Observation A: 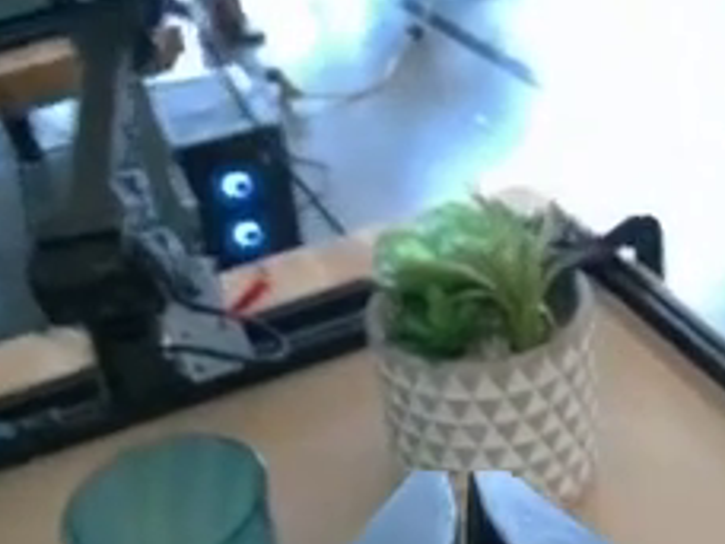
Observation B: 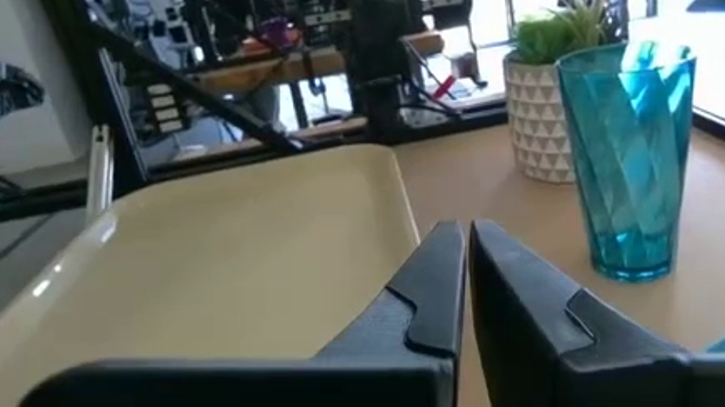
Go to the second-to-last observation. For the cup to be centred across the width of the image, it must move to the right.
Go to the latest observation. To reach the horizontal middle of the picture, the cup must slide left.
